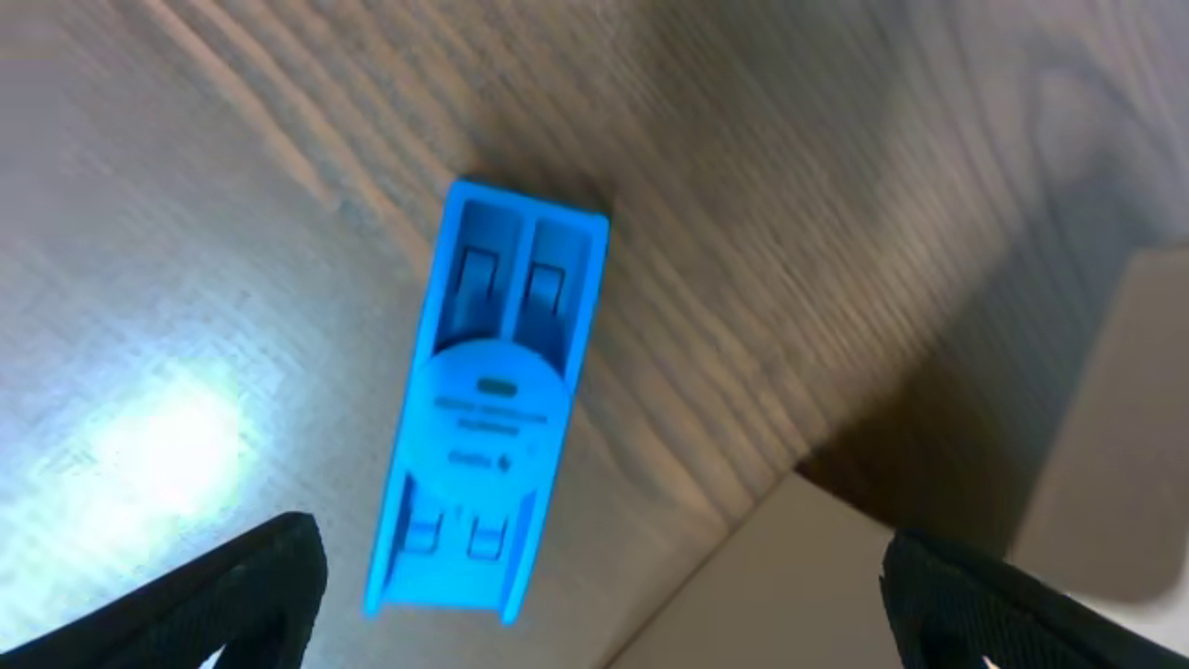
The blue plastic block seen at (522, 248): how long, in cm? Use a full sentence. Taking its longest dimension, the blue plastic block seen at (522, 248) measures about 14.3 cm.
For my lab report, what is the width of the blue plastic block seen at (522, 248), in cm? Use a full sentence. The real width of the blue plastic block seen at (522, 248) is roughly 5.1 cm.
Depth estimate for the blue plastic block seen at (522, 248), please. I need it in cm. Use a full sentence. The blue plastic block seen at (522, 248) sits 19.2 cm from the camera.
